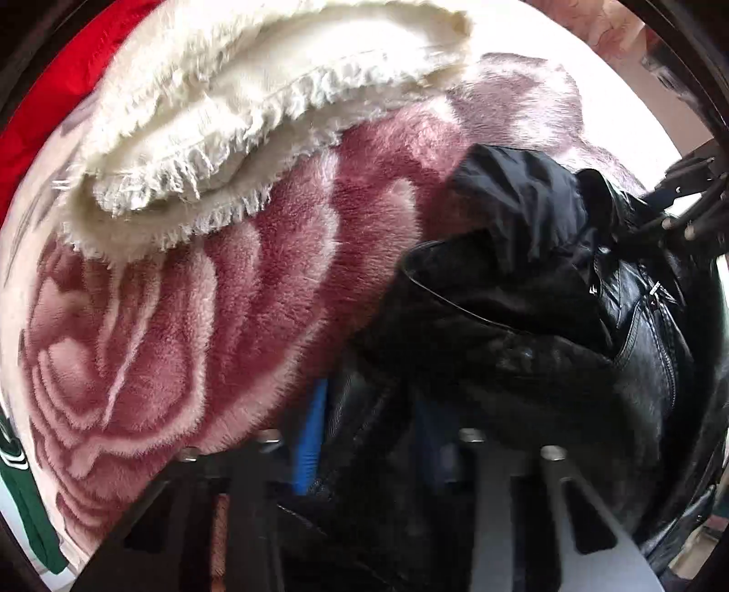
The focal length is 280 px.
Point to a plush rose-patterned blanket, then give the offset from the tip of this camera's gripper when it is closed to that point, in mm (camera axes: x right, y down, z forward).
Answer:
(182, 342), offset (-93, -17, -11)

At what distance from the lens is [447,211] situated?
0.13 meters

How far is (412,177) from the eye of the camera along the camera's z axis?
13.0cm

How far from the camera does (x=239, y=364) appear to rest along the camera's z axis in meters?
0.12

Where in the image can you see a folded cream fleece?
(255, 105)

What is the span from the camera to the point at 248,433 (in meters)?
0.12

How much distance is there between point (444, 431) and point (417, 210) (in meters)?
0.10

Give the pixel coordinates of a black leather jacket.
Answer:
(523, 328)

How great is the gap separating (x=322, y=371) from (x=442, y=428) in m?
0.06

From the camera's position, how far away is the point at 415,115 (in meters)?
0.14

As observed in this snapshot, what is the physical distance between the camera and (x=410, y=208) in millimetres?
128

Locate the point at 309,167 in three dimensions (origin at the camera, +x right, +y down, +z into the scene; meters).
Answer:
(-0.029, -0.072, 0.130)

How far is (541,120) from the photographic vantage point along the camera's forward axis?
137 mm

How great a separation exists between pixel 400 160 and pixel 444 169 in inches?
0.91

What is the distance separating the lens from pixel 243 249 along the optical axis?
12.5cm

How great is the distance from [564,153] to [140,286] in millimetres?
281

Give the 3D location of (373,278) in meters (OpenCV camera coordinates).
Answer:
(0.003, -0.013, 0.123)
